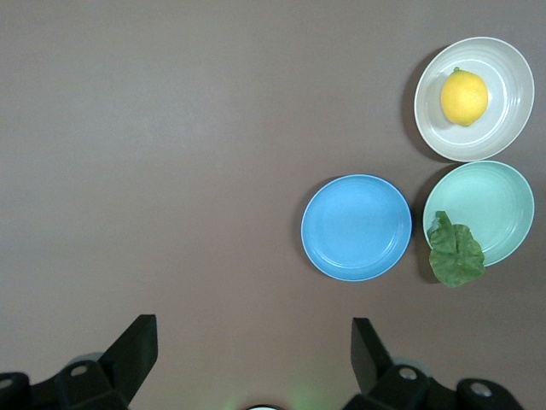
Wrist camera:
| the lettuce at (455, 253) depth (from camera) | 591 mm |
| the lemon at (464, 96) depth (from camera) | 504 mm |
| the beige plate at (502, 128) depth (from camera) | 562 mm |
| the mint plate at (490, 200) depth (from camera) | 595 mm |
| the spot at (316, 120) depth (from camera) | 572 mm |
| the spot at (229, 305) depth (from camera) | 645 mm |
